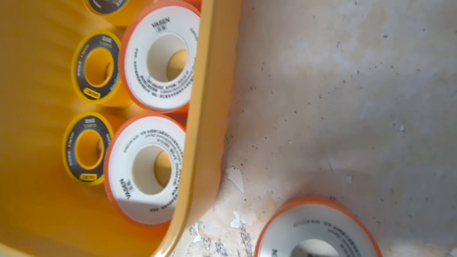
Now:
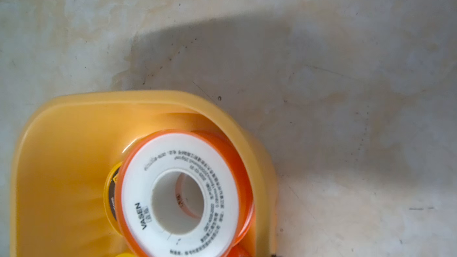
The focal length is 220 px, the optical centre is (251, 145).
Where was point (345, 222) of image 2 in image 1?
out of view
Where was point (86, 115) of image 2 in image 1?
out of view
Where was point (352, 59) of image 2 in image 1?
out of view
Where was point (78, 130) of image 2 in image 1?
out of view
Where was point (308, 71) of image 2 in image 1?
out of view
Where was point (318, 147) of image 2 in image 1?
out of view
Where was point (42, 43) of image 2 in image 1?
out of view
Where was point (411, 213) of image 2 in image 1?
out of view
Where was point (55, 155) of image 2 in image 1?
out of view
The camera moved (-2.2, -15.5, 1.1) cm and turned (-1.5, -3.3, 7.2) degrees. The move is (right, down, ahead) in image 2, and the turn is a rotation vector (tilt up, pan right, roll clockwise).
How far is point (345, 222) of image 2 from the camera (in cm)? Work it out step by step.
Same point in image 1: out of view, so can't triangulate
Estimated depth ≈ 13.9 cm
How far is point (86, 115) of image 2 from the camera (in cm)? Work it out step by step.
Same point in image 1: out of view, so can't triangulate
Estimated depth ≈ 13.9 cm
